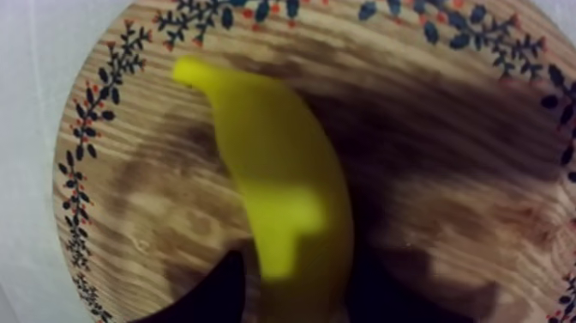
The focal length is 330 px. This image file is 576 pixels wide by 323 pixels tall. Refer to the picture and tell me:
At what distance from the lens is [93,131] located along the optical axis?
0.541ft

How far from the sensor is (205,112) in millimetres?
145

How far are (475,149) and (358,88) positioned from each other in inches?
2.16

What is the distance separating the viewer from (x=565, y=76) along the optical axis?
99 millimetres

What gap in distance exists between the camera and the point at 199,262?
0.17 metres

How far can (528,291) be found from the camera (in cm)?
13.4

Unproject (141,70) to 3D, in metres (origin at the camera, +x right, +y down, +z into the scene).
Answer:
(-0.071, -0.046, 0.146)

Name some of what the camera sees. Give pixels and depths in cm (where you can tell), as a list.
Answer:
- banana [274, 172]
- board [137, 198]: 17.3 cm

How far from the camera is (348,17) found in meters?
0.12

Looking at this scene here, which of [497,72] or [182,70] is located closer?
[497,72]

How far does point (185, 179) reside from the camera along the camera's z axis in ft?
0.53

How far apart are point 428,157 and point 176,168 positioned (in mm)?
117

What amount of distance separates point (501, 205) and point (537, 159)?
0.03 m

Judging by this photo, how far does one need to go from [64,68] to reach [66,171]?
6.9 centimetres

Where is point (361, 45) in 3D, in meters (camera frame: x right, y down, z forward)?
(0.028, -0.046, 0.120)

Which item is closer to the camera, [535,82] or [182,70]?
[535,82]

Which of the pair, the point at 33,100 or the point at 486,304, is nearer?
the point at 486,304

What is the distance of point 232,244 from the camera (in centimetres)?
16.5
